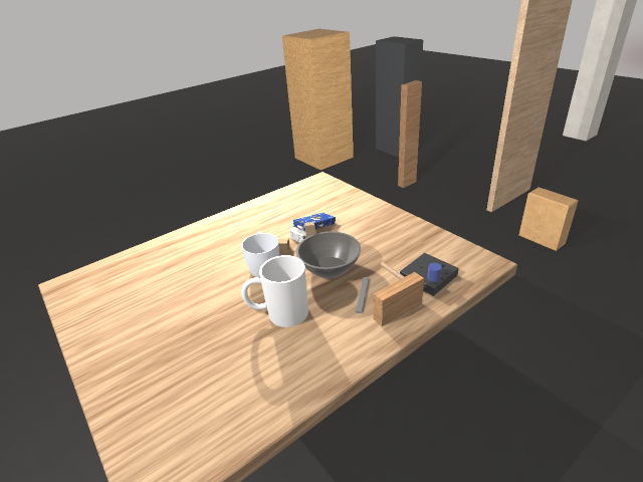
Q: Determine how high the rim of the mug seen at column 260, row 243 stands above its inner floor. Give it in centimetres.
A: 6 cm
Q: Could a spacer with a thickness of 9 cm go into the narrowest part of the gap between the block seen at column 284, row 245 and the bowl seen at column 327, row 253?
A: no
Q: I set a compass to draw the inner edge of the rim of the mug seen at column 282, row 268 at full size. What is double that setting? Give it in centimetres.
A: 7 cm
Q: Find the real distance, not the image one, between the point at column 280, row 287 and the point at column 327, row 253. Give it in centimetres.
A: 22 cm
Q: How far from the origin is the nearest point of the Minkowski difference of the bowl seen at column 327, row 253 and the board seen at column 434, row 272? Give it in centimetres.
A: 8 cm
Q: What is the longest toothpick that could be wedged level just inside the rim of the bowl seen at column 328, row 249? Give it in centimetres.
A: 12 cm
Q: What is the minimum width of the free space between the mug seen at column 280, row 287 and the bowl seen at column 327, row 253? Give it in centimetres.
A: 4 cm
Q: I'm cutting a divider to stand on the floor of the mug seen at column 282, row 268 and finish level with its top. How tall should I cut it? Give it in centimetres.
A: 10 cm
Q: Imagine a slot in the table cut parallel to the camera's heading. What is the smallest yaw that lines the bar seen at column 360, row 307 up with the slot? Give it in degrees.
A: 15 degrees
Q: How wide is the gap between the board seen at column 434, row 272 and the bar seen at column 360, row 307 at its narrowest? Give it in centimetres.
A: 6 cm
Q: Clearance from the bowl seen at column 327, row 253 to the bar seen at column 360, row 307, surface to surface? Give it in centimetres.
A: 3 cm
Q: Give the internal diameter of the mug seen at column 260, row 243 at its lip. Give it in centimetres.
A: 7 cm
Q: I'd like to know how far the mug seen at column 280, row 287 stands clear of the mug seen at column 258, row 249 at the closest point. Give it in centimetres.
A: 7 cm
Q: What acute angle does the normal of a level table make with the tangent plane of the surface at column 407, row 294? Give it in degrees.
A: 1 degree
